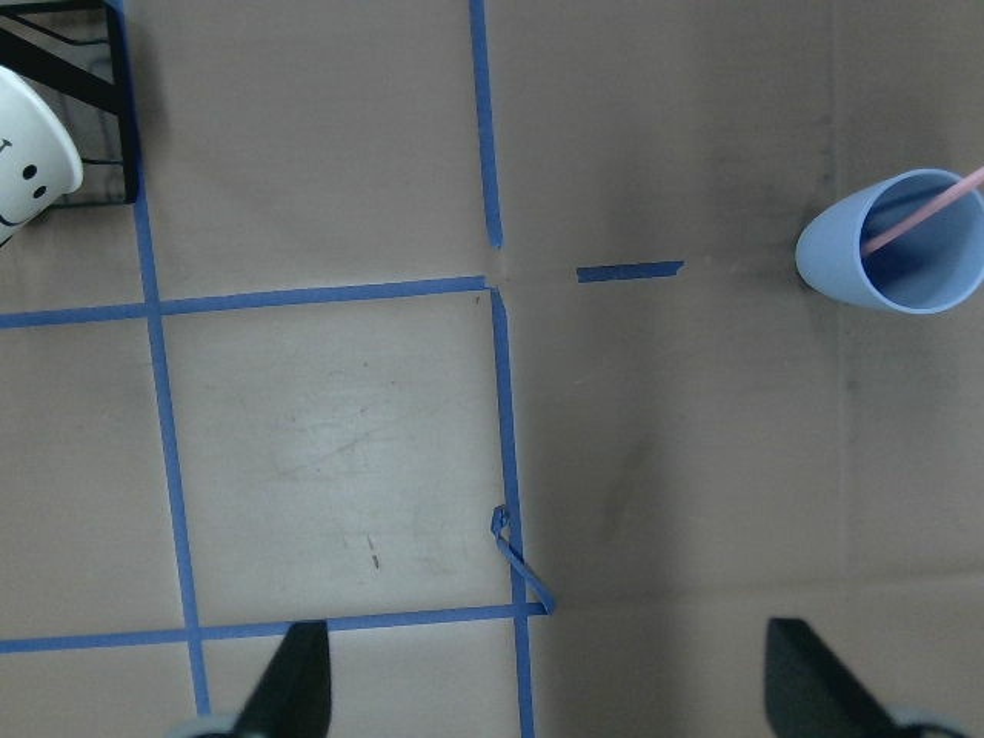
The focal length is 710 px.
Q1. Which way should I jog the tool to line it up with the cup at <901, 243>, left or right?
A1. right

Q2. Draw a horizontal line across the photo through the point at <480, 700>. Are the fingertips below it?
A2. No

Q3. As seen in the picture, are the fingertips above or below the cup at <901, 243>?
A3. Below

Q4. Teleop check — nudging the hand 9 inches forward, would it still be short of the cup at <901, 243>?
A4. Yes

